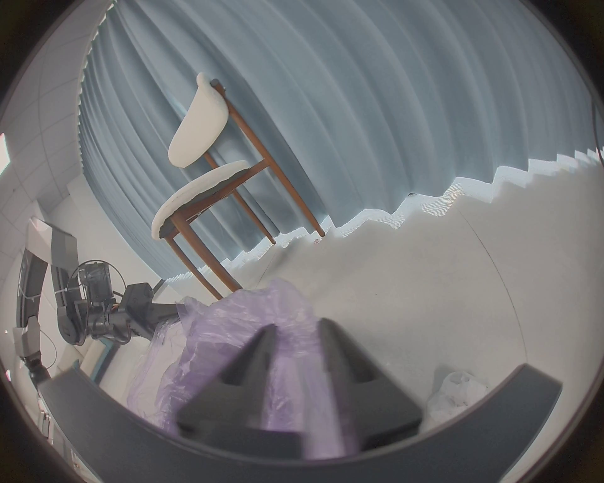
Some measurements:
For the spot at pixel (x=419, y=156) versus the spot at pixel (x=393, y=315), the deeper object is the spot at pixel (x=419, y=156).
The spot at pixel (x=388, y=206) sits 51.4 cm from the camera.
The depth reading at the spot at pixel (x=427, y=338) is 22.8 cm.
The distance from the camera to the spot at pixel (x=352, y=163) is 51.7 cm.
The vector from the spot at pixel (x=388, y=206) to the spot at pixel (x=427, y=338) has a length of 42.2 cm.
